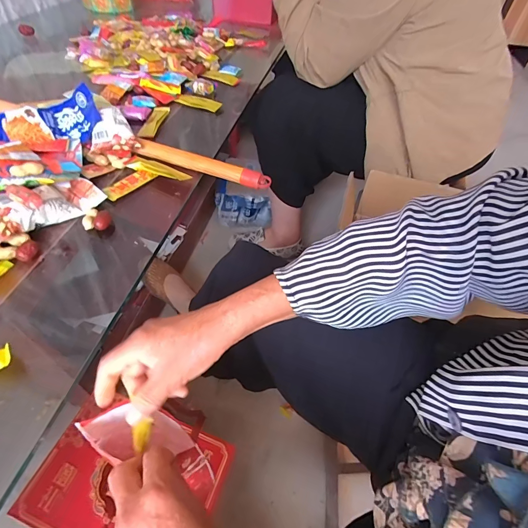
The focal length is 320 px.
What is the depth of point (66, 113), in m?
0.504
